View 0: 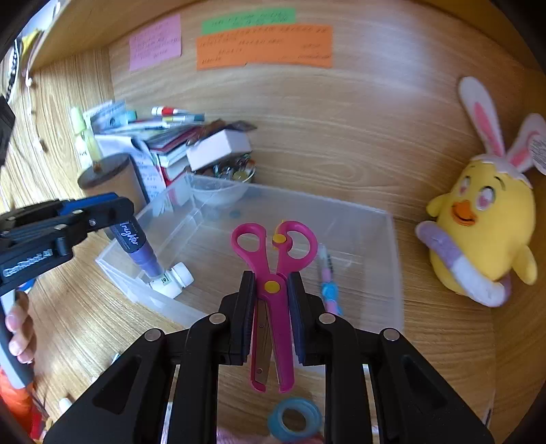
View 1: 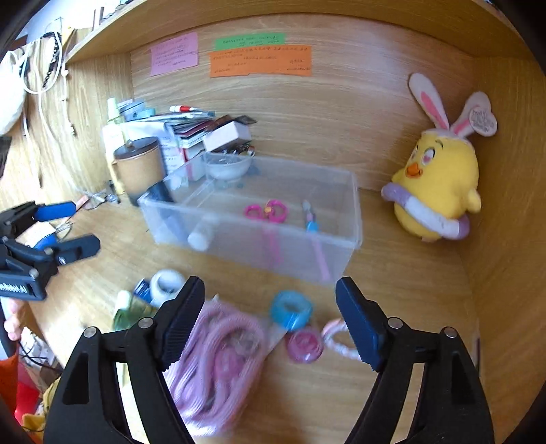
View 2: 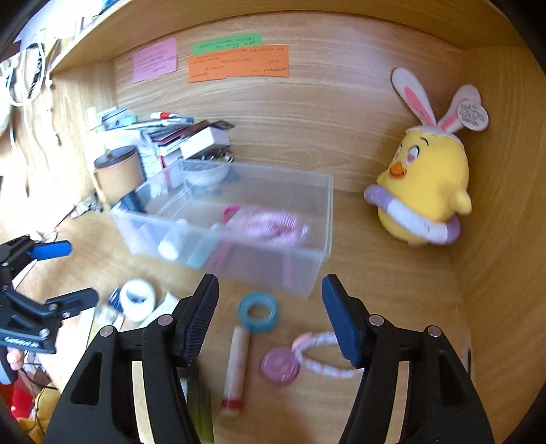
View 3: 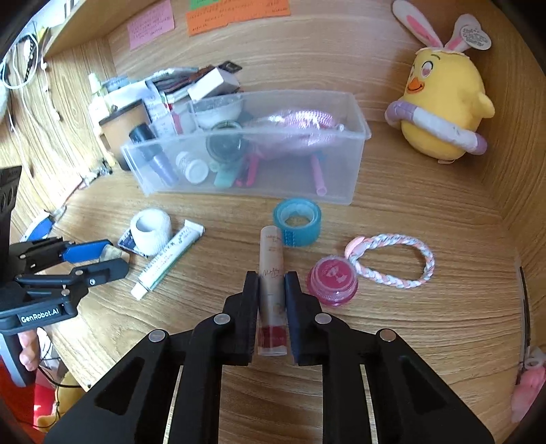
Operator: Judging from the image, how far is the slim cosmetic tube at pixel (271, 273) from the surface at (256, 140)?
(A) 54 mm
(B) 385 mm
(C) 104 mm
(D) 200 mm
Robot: (C) 104 mm
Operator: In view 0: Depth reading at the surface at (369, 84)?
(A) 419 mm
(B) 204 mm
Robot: (B) 204 mm
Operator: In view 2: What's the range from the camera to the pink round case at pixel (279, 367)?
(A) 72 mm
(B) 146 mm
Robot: (B) 146 mm
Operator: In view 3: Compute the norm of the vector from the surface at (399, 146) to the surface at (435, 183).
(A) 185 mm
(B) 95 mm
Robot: (B) 95 mm
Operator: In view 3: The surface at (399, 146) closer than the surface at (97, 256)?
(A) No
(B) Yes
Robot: (A) No
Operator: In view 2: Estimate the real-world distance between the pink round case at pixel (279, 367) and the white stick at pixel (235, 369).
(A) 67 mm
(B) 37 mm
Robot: (B) 37 mm
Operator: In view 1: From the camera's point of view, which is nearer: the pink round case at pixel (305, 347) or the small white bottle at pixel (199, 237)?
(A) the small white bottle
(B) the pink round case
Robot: (B) the pink round case
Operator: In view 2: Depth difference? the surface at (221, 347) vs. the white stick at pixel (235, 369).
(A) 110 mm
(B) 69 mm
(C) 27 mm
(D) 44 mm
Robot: (C) 27 mm
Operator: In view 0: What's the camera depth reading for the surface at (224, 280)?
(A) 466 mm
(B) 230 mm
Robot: (B) 230 mm
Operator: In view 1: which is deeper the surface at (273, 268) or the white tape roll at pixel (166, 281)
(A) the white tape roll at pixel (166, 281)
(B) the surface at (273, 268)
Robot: (B) the surface at (273, 268)
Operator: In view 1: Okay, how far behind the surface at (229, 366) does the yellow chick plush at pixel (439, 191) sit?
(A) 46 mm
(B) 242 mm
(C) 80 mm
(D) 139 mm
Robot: (C) 80 mm
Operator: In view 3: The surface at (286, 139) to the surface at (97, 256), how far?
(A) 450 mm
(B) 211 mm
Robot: (B) 211 mm
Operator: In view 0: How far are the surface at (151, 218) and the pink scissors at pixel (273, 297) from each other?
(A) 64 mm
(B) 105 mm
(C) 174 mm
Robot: (C) 174 mm
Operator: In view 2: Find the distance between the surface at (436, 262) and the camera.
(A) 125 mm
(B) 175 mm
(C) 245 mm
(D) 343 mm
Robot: (C) 245 mm
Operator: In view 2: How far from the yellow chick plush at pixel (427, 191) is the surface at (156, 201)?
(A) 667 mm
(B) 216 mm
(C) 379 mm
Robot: (C) 379 mm
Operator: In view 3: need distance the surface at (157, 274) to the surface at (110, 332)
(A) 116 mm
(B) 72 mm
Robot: (B) 72 mm
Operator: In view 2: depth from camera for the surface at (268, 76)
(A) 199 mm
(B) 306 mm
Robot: (B) 306 mm
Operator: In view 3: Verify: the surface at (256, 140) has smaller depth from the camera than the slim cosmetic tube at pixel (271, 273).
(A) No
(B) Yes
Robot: (A) No
